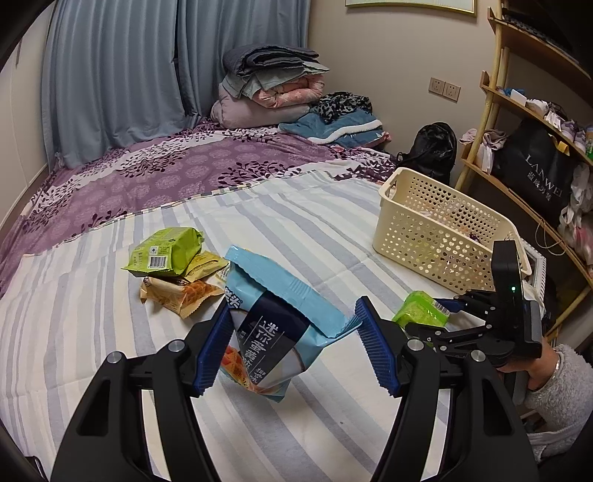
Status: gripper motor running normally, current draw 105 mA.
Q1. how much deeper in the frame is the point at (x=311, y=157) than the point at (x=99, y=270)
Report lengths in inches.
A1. 24.7

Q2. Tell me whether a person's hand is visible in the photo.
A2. Yes, on the right side.

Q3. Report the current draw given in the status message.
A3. 105 mA

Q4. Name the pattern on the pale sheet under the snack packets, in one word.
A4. Stripes

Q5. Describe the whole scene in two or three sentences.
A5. A black gripper with blue pads is positioned around a light blue packet above a pale sheet, with a few green and golden-brown packets nearby. A cream basket stands on the right, near another black gripper device and a person's hand. Behind them are a purple patterned cover, piles of folded fabric, grey-blue curtains and a shelf holding bags and other items.

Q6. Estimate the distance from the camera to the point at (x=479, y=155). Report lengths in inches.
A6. 22.4

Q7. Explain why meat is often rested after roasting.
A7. Resting lets the juices settle back into the meat, so less is lost when it is carved.

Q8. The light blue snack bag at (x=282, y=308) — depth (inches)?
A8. 3.9

